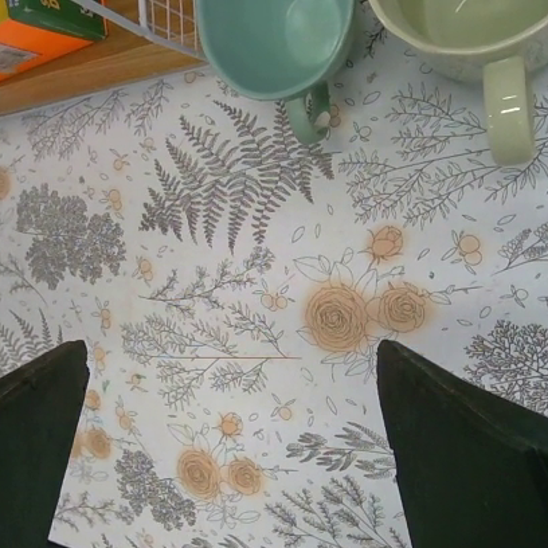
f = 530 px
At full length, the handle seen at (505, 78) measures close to 4.0 cm.
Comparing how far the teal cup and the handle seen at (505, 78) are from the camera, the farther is the teal cup.
